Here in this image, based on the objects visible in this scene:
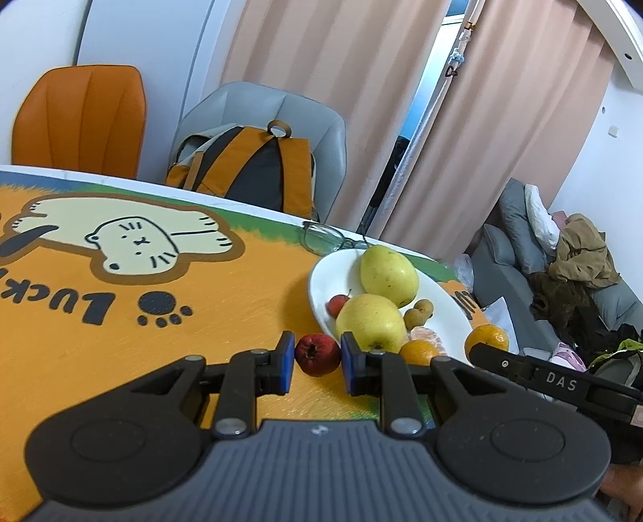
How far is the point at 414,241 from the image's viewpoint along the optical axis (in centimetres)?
185.3

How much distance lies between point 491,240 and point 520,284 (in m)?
0.372

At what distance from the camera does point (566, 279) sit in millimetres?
1348

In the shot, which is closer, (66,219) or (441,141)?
(66,219)

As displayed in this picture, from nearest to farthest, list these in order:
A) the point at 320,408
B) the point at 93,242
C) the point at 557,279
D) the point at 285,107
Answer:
1. the point at 320,408
2. the point at 93,242
3. the point at 285,107
4. the point at 557,279

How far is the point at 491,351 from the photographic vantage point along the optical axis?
16.9 centimetres

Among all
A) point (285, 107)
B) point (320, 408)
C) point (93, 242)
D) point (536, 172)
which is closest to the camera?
point (320, 408)

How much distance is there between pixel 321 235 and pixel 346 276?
4.49 inches

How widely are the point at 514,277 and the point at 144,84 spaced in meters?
2.128

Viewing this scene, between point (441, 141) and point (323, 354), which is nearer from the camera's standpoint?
point (323, 354)

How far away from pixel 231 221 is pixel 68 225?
0.231 meters

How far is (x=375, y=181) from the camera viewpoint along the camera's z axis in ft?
5.236

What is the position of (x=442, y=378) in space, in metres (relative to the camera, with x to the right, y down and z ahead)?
(0.038, 0.034, 0.082)

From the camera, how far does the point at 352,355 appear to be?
0.362ft

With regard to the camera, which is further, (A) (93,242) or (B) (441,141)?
(B) (441,141)

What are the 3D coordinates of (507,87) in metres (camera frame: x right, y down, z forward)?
(1.094, -1.046, 1.239)

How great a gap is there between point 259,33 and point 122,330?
1.416 metres

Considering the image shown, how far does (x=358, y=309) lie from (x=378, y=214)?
154.1 centimetres

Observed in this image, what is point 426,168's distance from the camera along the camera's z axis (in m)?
1.529

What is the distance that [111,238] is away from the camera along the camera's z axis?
0.948ft

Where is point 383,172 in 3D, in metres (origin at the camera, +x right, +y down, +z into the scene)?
(0.368, -0.545, 1.628)

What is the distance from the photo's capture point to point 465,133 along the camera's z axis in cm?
141.4

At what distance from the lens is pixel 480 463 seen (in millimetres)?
43
